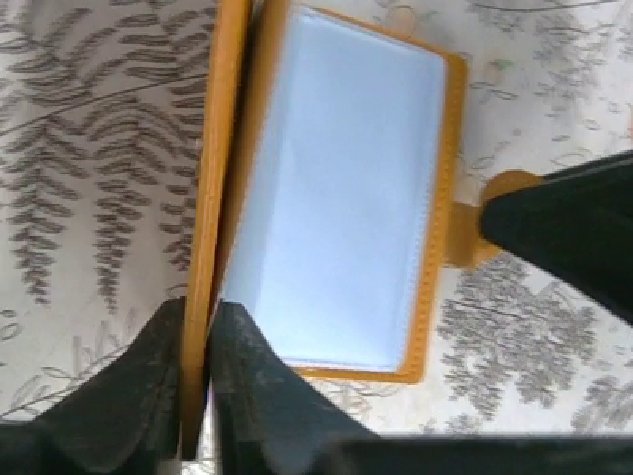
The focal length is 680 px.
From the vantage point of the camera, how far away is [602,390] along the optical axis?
11.61 inches

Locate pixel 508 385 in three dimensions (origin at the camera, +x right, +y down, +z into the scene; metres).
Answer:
(0.069, 0.054, 0.262)

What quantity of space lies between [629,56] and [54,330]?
0.246 meters

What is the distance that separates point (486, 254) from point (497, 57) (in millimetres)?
68

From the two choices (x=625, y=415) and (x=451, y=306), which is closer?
(x=451, y=306)

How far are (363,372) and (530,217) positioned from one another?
0.066 meters

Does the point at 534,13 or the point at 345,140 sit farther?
the point at 534,13

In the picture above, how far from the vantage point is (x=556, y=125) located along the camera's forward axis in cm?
26.6

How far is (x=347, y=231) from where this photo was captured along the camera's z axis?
0.198 m

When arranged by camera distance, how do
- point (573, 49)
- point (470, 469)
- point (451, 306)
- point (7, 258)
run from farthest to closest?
point (573, 49)
point (451, 306)
point (7, 258)
point (470, 469)

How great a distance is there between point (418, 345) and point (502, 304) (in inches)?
2.05

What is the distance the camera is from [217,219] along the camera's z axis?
112 millimetres

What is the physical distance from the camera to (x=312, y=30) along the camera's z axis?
18.8 centimetres

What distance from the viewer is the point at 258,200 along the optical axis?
182 millimetres

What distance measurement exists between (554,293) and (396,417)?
85 mm

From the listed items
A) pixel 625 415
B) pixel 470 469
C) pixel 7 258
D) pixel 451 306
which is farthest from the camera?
pixel 625 415

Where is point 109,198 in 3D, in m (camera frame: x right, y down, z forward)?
(-0.053, -0.010, 0.167)

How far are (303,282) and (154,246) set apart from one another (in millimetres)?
43

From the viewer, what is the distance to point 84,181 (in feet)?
0.534

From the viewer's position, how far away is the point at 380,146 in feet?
0.666

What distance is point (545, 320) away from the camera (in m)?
0.271

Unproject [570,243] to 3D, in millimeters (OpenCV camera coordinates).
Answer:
(70, 2, 203)

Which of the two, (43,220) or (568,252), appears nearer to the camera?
(43,220)
